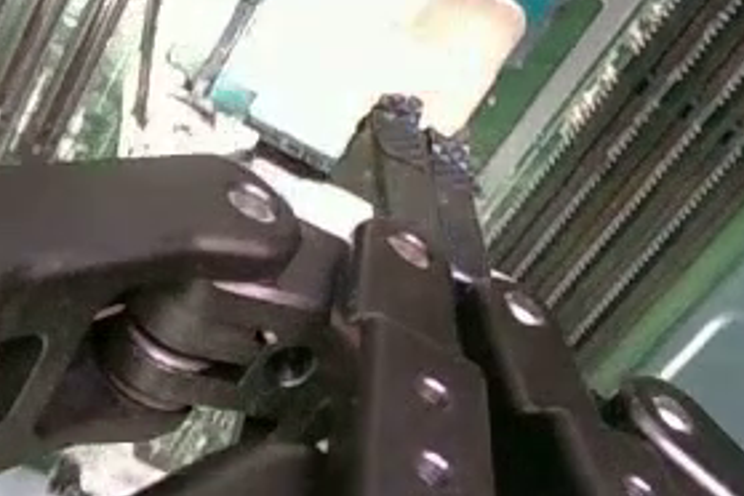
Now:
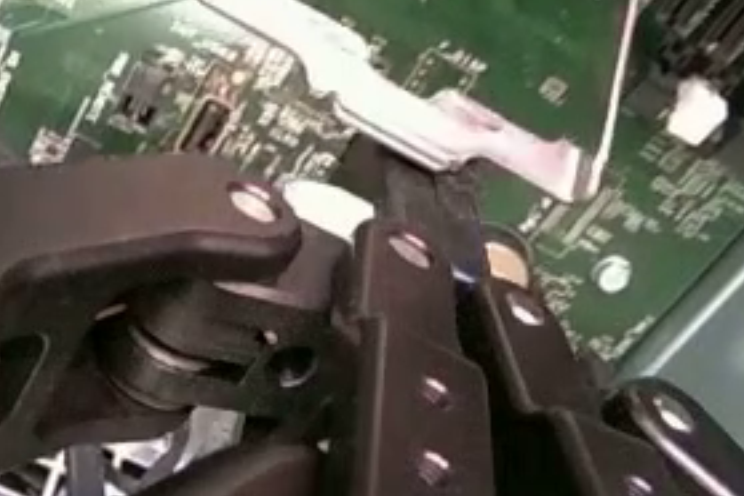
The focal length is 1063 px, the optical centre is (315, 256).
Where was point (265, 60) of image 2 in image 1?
hidden
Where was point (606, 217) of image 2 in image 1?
hidden
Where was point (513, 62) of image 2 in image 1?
hidden
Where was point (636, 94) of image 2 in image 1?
hidden
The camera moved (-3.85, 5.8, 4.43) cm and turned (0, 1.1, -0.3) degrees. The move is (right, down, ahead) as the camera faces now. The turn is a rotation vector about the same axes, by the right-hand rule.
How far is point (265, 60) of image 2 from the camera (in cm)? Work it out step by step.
Match in image 1: hidden, so can't triangulate
Depth ~ 19.8 cm
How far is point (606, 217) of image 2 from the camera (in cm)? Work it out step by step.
Match in image 1: hidden, so can't triangulate
Depth ~ 21.3 cm
